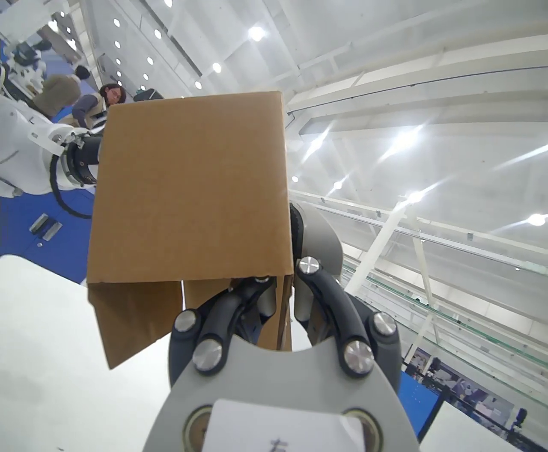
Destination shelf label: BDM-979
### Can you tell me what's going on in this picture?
Seen from the wrist camera, a gripper with dark fingers is gripping a cardboard box above a white surface, with part of a white robot arm and a person in the background under a high white ceiling.

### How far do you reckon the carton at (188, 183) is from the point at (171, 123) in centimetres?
3.4

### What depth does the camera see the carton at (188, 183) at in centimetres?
9.2

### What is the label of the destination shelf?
BDM-979

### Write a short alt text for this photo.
A robot gripper holds an open brown cardboard box in a large, brightly lit hall.

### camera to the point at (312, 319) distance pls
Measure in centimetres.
9.0

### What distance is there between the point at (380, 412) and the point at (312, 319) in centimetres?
4.3

